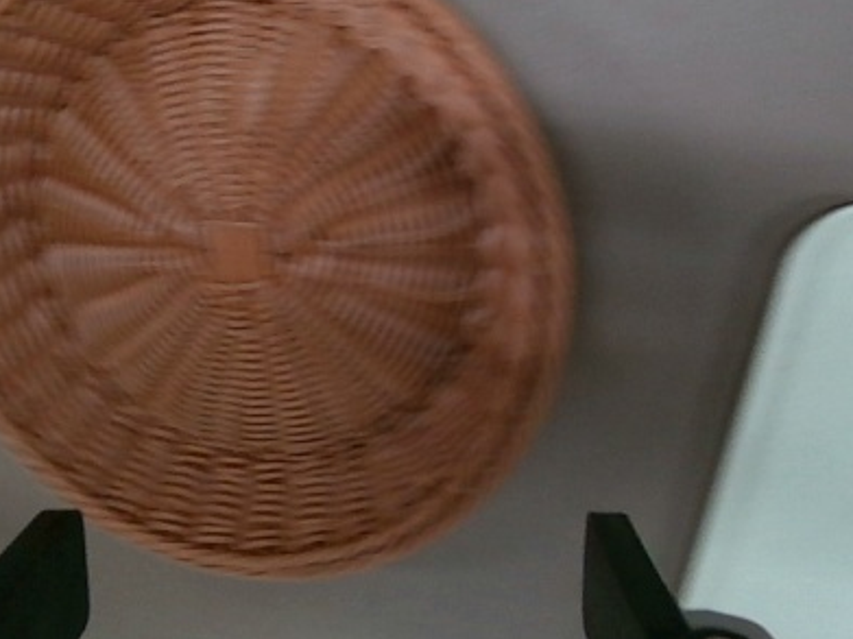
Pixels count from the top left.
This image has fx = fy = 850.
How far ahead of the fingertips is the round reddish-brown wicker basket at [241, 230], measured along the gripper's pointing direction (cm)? 23.2 centimeters
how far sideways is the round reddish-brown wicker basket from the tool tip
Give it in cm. 6.2 centimeters left
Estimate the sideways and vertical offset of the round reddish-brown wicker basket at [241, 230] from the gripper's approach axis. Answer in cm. 6.2 centimeters left, then 2.4 centimeters up
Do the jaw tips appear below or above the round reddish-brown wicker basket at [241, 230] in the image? below
